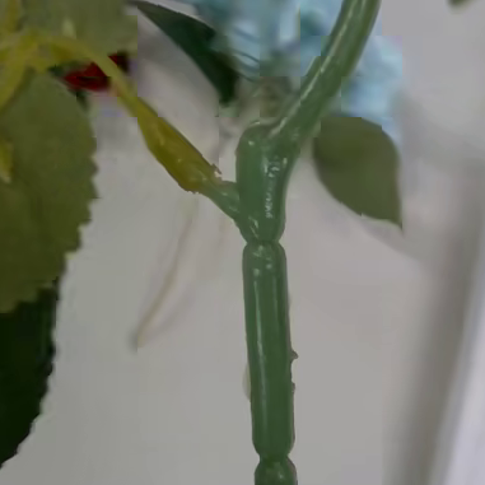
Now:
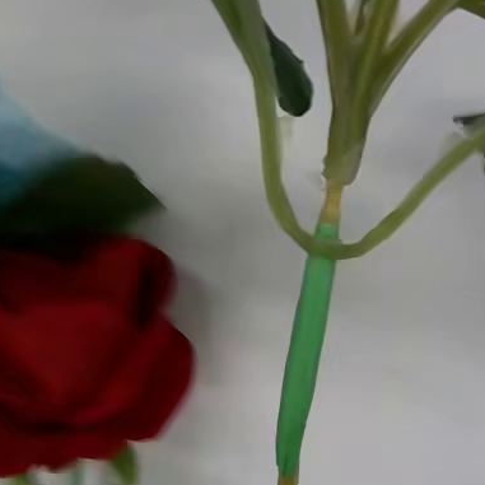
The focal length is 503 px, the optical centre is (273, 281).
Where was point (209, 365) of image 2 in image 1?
[142, 75]
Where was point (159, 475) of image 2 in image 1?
[107, 130]
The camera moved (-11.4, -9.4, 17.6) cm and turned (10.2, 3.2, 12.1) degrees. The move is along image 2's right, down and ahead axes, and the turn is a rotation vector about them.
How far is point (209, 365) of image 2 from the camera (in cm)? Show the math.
Same point in image 1: (142, 75)
Lens distortion: small
Corrected for the turn = (142, 75) rotated by (-10.2, -3.2, -12.1) degrees = (89, 203)
Disparity in y = 203 - 365 = -162 px
Pixels from centre = 203 - 281 = -78 px
Depth = (focal length * move down - pixels from centre * move ahead) / disparity = (503 * (-9.4) - (-78) * 17.6) / (-162) = (-4728.2 - (-1372.8)) / (-162) = -3355.4 / (-162) = 20.7 cm
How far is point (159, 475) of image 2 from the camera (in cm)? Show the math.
Same point in image 1: (107, 130)
Lens distortion: small
Corrected for the turn = (107, 130) rotated by (-10.2, -3.2, -12.1) degrees = (62, 261)
Disparity in y = 261 - 475 = -214 px
Pixels from centre = 261 - 281 = -20 px
Depth = (focal length * move down - pixels from centre * move ahead) / disparity = (503 * (-9.4) - (-20) * 17.6) / (-214) = (-4728.2 - (-352)) / (-214) = -4376.2 / (-214) = 20.4 cm
